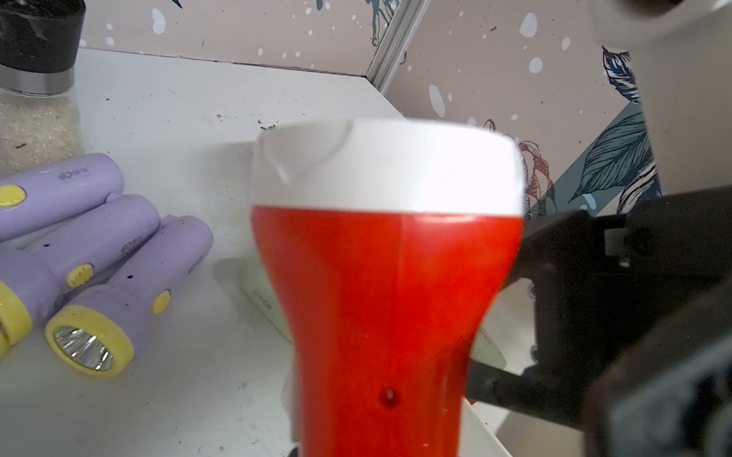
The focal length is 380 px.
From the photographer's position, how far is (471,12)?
2.320ft

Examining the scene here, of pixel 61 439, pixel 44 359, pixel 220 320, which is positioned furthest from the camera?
pixel 220 320

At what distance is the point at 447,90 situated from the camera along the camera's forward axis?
0.77 m

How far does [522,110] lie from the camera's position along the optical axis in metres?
0.68

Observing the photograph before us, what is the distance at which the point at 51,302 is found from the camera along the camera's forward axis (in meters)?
0.22

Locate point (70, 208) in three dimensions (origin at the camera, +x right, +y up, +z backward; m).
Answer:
(-0.205, 0.012, -0.266)

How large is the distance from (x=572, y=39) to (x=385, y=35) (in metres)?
0.36

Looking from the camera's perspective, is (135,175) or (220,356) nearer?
(220,356)

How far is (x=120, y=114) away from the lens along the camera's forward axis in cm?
39.1

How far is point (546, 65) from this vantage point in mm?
642

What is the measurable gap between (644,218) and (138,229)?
299 mm

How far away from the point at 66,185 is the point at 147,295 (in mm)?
97

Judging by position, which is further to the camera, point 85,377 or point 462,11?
point 462,11

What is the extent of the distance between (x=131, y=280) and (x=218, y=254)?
0.10m

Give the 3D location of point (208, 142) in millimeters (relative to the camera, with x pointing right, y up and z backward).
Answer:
(-174, 88, -425)

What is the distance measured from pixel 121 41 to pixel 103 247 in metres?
0.36

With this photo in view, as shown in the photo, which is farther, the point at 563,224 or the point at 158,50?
the point at 158,50

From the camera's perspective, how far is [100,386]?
0.23 meters

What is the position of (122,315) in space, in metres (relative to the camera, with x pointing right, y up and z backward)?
(-0.140, -0.047, -0.216)

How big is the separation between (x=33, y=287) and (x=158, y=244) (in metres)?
0.07

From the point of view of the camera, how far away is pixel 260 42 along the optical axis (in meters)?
0.63

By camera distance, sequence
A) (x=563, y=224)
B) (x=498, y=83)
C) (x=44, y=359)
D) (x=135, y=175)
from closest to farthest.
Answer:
(x=563, y=224) → (x=44, y=359) → (x=135, y=175) → (x=498, y=83)

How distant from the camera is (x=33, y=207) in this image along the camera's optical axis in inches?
9.70
